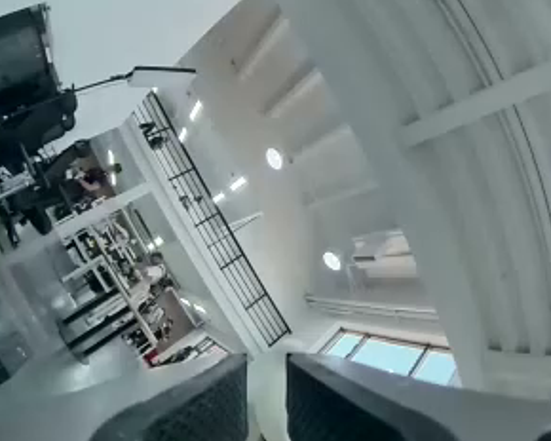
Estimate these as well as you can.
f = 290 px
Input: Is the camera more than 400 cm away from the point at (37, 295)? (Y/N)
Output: N
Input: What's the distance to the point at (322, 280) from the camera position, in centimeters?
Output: 907 cm
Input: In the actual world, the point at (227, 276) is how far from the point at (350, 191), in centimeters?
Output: 399 cm
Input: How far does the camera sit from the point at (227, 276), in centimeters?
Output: 772 cm
